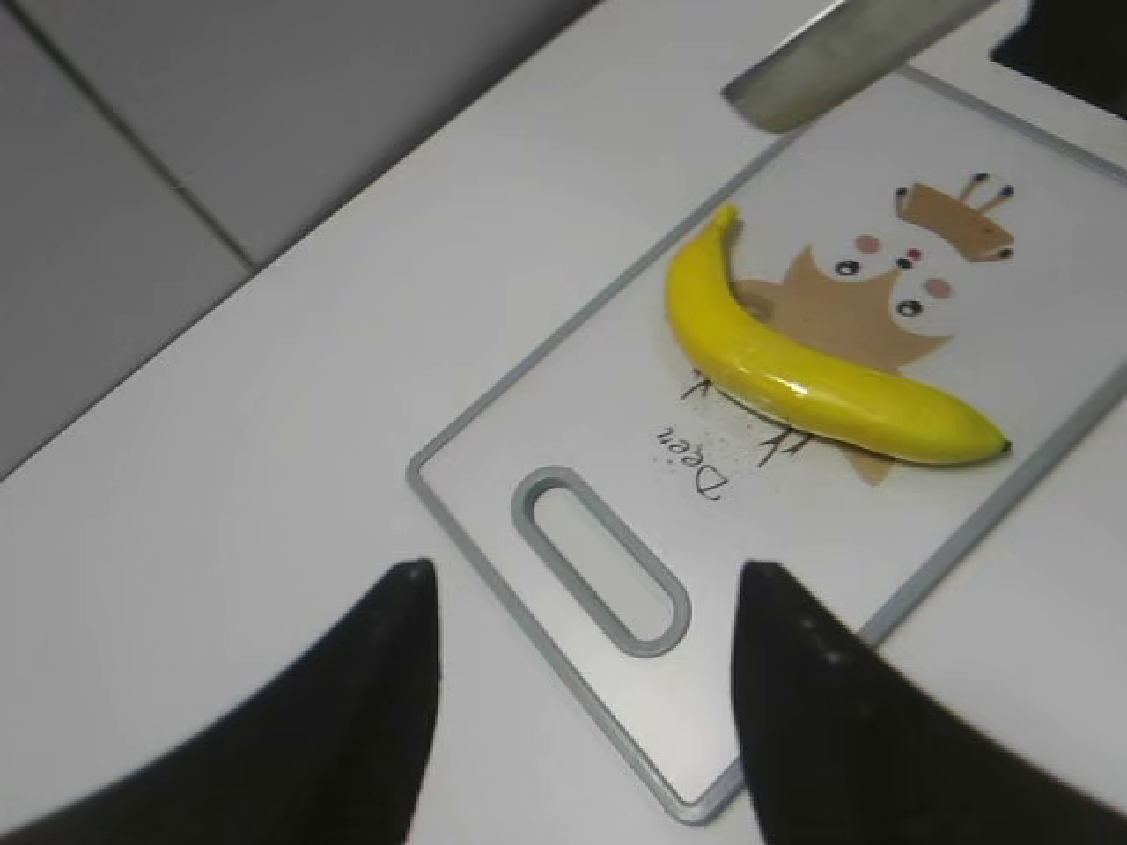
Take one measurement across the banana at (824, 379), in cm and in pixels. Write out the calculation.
True span: about 16.0 cm
Endpoints: (676, 254), (923, 462)
Span in the image = sqrt((923 - 676)^2 + (462 - 254)^2) = 323 px
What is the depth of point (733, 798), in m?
0.358
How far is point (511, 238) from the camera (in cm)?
53.8
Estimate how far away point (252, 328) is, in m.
0.563
